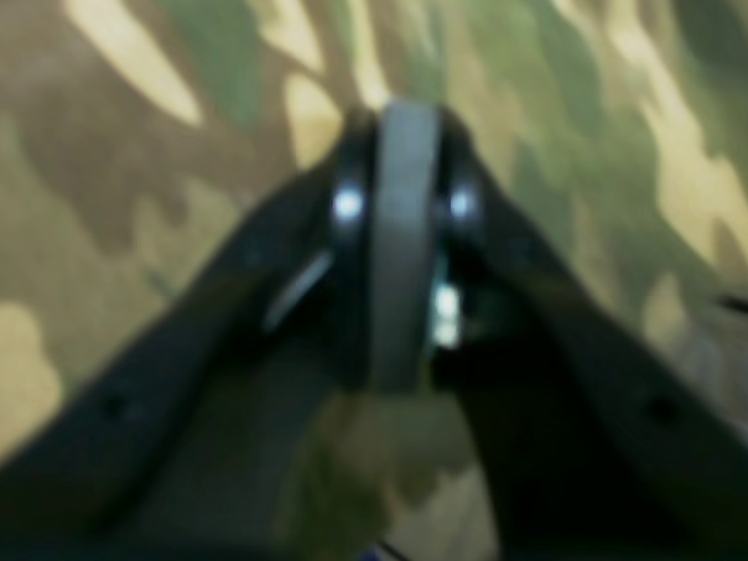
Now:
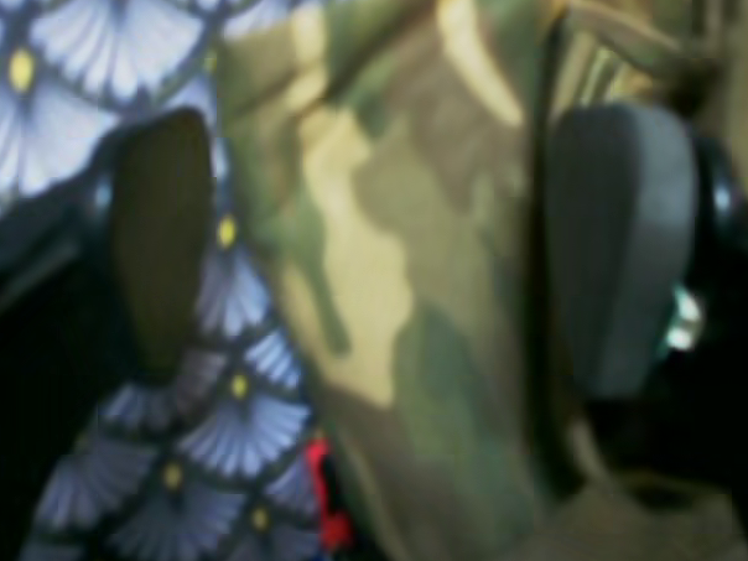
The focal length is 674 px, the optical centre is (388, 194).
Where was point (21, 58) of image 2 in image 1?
out of view
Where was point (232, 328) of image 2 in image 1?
out of view
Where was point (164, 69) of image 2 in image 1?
out of view
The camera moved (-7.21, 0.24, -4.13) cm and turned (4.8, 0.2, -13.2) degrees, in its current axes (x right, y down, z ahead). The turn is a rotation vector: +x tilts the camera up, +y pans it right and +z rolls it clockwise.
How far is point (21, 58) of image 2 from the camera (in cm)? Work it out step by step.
In image 1: out of view, so can't triangulate
Depth by eye ≈ 12.9 cm
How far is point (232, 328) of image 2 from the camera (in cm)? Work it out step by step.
In image 1: out of view, so can't triangulate
Depth by eye ≈ 15.9 cm
